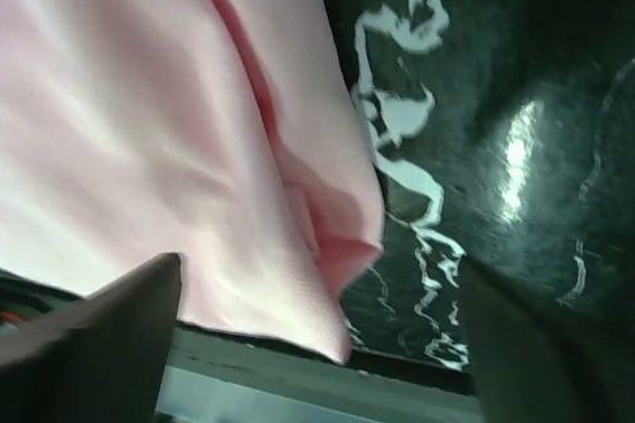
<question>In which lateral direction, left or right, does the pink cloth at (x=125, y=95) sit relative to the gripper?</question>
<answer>Left.</answer>
